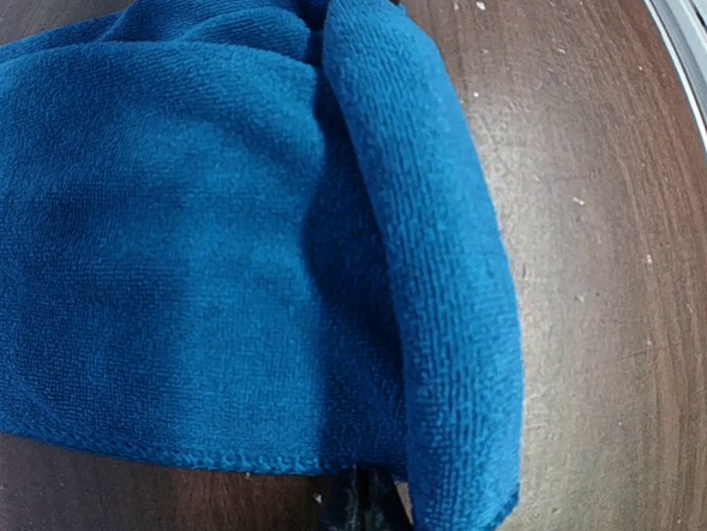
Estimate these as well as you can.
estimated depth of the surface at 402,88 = 7.5 centimeters
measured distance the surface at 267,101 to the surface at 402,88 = 3.4 centimeters
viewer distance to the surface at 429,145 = 7.2 centimeters
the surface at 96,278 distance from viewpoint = 8.7 centimeters
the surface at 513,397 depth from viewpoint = 6.4 centimeters
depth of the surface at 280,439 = 8.7 centimeters
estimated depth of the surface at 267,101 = 8.9 centimeters
